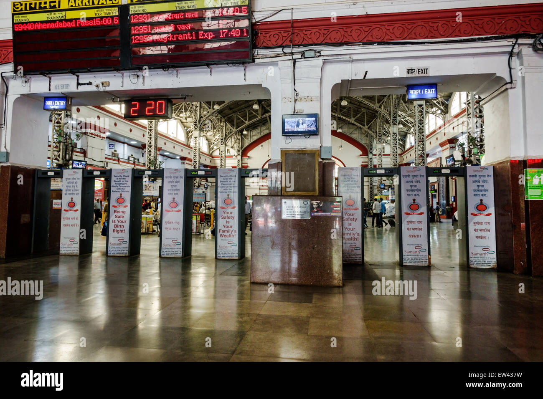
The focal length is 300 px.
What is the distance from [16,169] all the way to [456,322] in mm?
10137

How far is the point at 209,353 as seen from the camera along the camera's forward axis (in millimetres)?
2695

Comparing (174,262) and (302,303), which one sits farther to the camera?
(174,262)

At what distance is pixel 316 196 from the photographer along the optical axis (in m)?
5.28

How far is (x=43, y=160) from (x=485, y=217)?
11701 millimetres

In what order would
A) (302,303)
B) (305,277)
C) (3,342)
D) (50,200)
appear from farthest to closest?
(50,200), (305,277), (302,303), (3,342)

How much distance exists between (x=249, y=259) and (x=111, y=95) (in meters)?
5.58

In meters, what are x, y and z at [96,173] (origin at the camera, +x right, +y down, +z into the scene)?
(-4.69, -0.70, 8.16)

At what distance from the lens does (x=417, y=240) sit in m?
7.11

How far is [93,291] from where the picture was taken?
4.72 meters

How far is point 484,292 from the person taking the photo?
4.87m

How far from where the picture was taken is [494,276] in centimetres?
604

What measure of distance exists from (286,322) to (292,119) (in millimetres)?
4460

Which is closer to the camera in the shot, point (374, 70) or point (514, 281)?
point (514, 281)

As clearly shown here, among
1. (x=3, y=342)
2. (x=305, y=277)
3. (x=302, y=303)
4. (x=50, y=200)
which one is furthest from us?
(x=50, y=200)

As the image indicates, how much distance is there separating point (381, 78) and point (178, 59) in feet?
15.0

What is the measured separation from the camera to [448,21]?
21.4 ft

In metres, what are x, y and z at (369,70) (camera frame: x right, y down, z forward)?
(2.19, -2.89, 6.80)

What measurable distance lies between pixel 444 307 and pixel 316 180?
10.4 ft

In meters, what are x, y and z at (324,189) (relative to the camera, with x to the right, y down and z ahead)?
(1.11, -0.21, 6.39)

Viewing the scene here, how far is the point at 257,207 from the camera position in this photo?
5477 mm

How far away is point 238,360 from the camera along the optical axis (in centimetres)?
257

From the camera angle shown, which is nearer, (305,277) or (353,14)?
(305,277)
